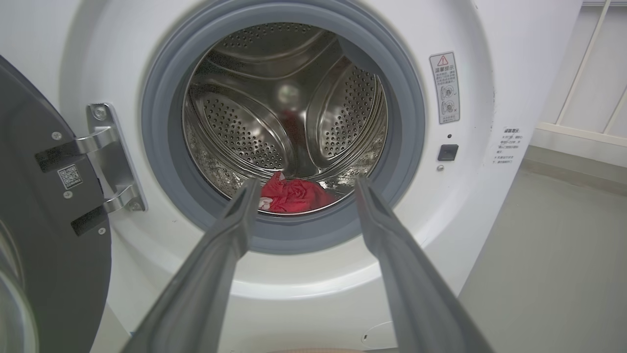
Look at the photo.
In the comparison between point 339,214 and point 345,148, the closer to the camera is point 339,214.
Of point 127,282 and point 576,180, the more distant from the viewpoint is point 576,180.
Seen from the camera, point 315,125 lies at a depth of 71.3 cm.
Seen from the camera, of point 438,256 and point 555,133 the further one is point 555,133.
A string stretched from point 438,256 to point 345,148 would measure 44.6 cm.
